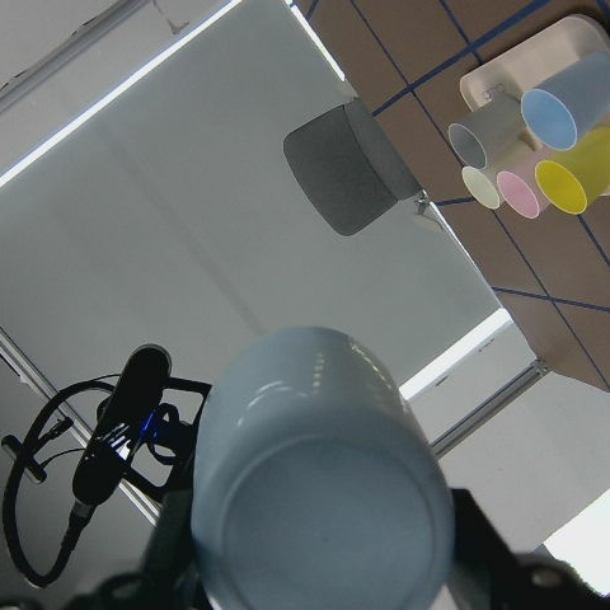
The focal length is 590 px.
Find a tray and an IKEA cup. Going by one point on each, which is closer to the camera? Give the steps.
Tray: at (573, 37), depth ≈ 62.5 cm
IKEA cup: at (481, 136), depth ≈ 77.4 cm
Depths: 62.5 < 77.4
Closer to the camera: tray
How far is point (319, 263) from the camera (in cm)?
225.8
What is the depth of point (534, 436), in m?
2.524
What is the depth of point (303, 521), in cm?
13.0
